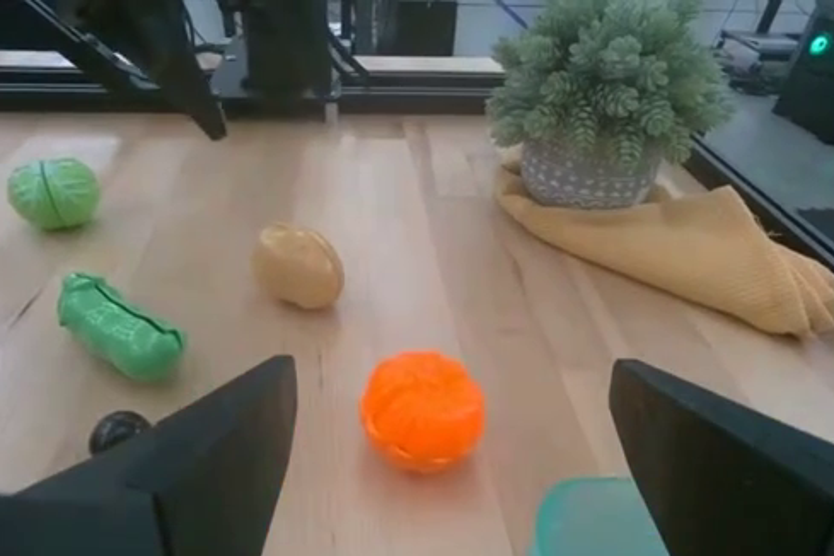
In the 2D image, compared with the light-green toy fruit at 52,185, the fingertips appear lower.
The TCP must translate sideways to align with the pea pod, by 13.9 cm left.
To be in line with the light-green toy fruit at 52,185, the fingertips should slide 22.8 cm left.
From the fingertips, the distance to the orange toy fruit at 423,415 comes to 11.5 cm.
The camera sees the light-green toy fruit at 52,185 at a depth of 34.5 cm.
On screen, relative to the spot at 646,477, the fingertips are higher.
